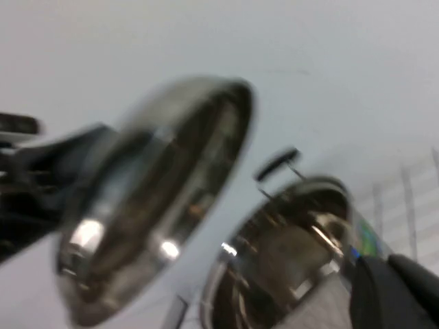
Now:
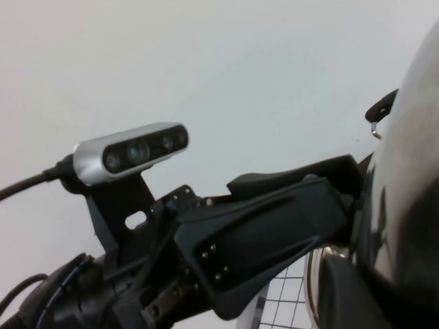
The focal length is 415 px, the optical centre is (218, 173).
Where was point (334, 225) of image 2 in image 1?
moved
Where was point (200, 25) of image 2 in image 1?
[110, 91]
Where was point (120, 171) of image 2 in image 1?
moved
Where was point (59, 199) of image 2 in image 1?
out of view
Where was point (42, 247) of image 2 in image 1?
out of view
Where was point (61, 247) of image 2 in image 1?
out of view
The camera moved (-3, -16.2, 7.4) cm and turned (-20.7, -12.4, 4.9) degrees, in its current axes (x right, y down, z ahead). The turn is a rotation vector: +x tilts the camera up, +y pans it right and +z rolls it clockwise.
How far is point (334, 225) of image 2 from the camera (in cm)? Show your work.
In image 1: it moved, so can't triangulate
Depth ≈ 18.0 cm
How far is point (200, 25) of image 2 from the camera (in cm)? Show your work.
In image 1: (110, 91)
Lens distortion: small
With the camera's turn undone = (110, 91) rotated by (20.7, 12.4, -4.9) degrees = (180, -71)
Shift in y = -71 - 25 = -96 px
Pixels from centre = -71 - 173 = -244 px
Depth = (focal length · move down - pixels from centre · move ahead) / shift = (415 · (-16.2) - (-244) · 7.4) / (-96) = (-6723 - (-1805.6)) / (-96) = -4917.4 / (-96) = 51.2 cm
